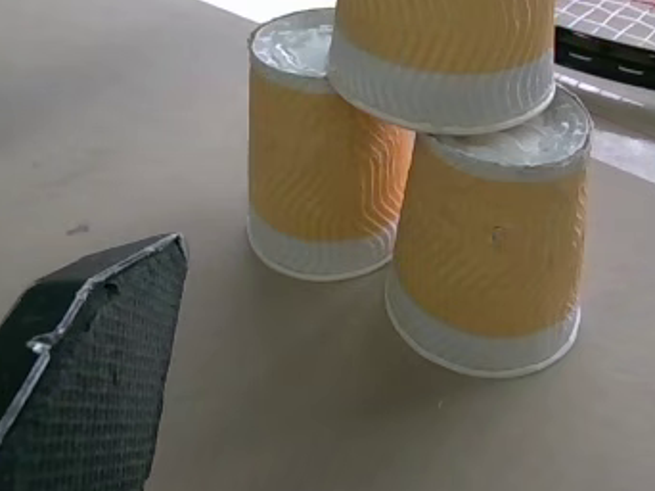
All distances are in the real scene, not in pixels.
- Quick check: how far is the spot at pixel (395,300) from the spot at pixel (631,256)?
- 0.097 meters.
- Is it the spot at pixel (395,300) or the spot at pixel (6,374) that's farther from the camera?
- The spot at pixel (395,300).
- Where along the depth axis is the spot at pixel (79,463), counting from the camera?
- 0.074 meters.
